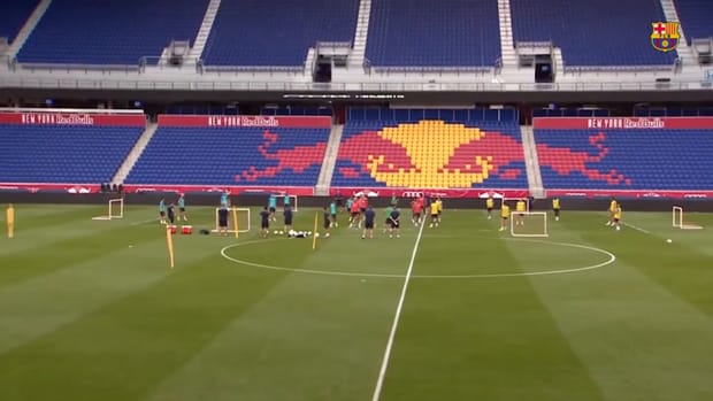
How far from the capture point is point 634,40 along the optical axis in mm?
64750

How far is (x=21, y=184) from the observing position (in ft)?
190

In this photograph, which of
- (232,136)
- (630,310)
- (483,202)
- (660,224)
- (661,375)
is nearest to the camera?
(661,375)

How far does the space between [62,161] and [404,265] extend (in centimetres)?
4269

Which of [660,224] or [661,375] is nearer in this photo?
[661,375]

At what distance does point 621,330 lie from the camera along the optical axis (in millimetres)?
16781

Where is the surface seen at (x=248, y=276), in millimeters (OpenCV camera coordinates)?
(-3232, 2281, 23656)

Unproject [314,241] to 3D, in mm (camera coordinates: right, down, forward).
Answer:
(-1627, 1604, 30500)

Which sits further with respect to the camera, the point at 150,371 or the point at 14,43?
the point at 14,43

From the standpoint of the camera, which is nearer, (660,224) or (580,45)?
(660,224)

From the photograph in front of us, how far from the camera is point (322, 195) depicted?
2180 inches

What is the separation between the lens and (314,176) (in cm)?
5884

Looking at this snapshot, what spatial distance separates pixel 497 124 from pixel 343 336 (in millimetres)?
51674

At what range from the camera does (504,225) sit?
1580 inches

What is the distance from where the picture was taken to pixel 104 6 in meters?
71.9

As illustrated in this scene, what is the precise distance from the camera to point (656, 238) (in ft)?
114

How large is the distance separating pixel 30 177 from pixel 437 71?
106ft

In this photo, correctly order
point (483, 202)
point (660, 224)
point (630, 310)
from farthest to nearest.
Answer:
point (483, 202) > point (660, 224) > point (630, 310)

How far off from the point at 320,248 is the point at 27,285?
11673mm

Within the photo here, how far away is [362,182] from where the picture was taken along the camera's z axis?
5816 cm

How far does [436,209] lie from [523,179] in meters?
19.3

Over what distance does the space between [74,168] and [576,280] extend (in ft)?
152

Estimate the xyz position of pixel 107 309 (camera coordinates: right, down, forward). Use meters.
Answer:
(-5.90, 2.59, 18.64)
